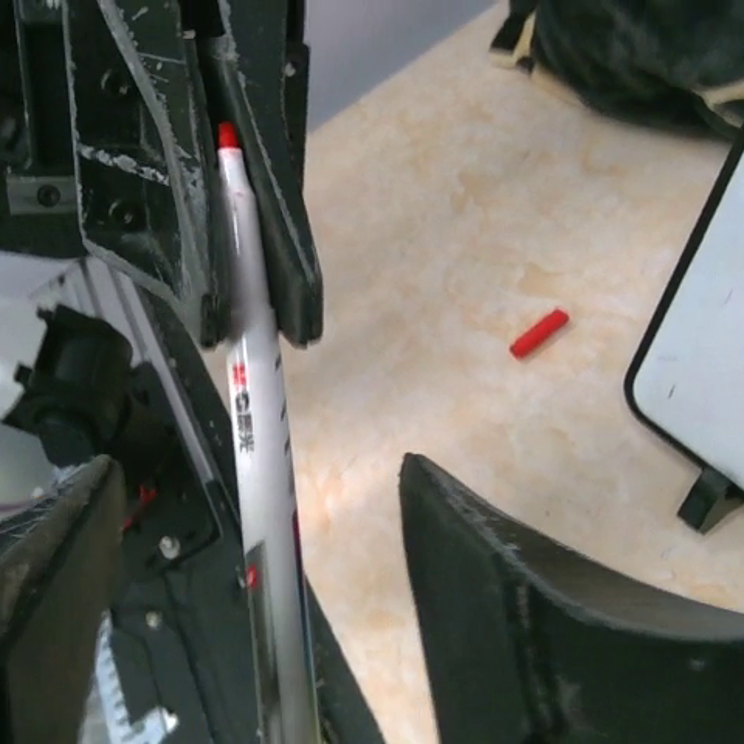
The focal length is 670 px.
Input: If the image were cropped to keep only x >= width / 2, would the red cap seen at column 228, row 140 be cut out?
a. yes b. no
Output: a. yes
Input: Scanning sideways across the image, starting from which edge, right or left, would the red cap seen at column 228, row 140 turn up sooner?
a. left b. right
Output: a. left
